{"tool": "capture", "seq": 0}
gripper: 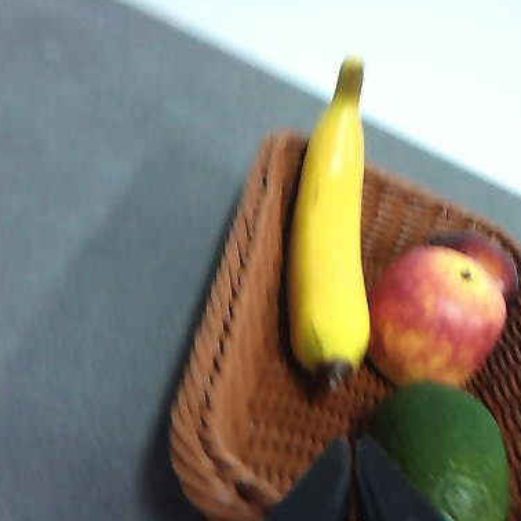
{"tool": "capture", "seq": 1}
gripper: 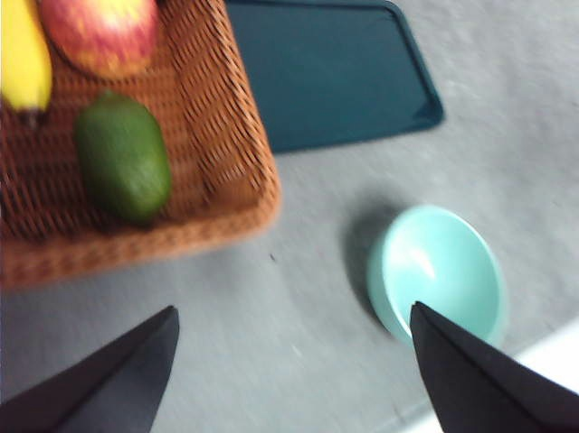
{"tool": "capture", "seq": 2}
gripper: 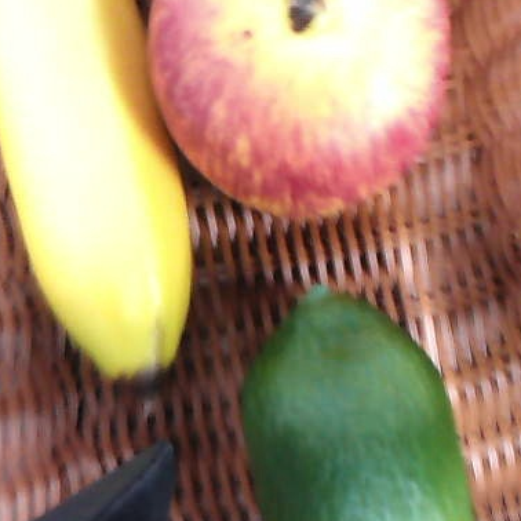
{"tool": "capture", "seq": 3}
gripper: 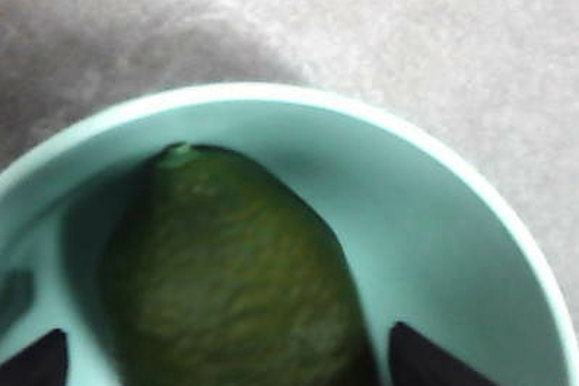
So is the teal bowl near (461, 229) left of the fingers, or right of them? right
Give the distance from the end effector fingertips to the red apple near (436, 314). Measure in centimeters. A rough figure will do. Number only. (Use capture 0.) 18
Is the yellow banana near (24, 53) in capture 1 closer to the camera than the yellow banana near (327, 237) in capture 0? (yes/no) yes
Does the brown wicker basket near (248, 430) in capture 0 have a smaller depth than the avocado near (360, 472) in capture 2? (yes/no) no
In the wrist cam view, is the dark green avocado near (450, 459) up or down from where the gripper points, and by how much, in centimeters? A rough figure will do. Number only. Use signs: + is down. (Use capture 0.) 6
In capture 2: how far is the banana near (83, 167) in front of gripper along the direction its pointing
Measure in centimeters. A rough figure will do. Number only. 4
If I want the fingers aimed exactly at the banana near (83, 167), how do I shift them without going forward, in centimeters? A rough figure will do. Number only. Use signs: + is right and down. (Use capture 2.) (-6, -5)
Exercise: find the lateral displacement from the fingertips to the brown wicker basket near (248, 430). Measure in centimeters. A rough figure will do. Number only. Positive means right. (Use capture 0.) -4
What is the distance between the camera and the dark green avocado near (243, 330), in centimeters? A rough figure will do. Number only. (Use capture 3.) 11
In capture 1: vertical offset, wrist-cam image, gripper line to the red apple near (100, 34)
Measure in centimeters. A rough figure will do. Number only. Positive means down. -9
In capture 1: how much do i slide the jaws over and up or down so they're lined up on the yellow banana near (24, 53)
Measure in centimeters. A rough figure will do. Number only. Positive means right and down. (-16, -8)
